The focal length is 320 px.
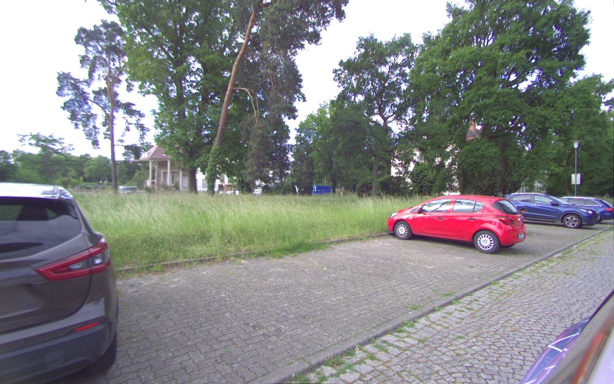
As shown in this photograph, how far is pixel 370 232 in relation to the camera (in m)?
10.4

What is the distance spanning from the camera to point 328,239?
9096 mm

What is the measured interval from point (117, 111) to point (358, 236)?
4248 cm

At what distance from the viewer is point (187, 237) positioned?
25.5 feet

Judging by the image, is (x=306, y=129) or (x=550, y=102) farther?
(x=306, y=129)

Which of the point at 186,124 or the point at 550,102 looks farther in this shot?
the point at 550,102

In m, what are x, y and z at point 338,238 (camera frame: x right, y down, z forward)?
(1.06, 1.42, 9.39)

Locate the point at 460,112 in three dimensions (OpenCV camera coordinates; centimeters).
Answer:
(1807, -840, 3641)

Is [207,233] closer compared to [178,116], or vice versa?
[207,233]

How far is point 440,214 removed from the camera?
938 centimetres

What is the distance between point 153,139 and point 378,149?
2212 centimetres

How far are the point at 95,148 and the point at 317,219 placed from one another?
4012 cm

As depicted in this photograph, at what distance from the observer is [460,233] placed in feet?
29.4

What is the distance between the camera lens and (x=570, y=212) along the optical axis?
15.3 meters

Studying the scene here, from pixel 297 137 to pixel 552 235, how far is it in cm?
4493

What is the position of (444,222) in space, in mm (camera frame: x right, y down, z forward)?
(4140, 960, 9264)

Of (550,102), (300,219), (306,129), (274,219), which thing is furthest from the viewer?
(306,129)

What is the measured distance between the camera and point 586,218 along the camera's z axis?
14620mm

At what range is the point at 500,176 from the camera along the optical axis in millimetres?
50748

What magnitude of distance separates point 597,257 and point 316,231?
6.95 m

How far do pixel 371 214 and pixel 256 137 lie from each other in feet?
45.9

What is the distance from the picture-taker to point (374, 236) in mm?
10381

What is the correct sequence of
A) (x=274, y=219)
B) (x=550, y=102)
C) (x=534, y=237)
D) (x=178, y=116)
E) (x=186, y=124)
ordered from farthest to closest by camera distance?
(x=550, y=102)
(x=178, y=116)
(x=186, y=124)
(x=534, y=237)
(x=274, y=219)
